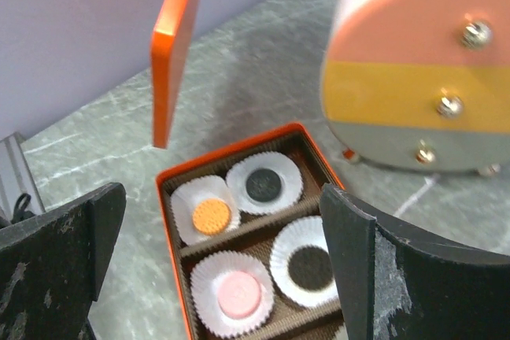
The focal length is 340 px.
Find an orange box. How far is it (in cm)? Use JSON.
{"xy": [294, 322], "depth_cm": 30.6}
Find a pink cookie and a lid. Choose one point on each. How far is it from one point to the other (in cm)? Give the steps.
Pink cookie: at (239, 293), depth ~ 36.1 cm
Lid: at (174, 25), depth ~ 26.8 cm
Offset in the image plane ~ 25.5 cm
Depth offset = 36.1 - 26.8 = 9.3 cm
Distance = sqrt(offset in the image plane**2 + depth offset**2) = sqrt(25.5**2 + 9.3**2) = 27.1 cm
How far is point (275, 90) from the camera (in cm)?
56.2
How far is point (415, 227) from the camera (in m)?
0.096
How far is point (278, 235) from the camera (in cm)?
37.9
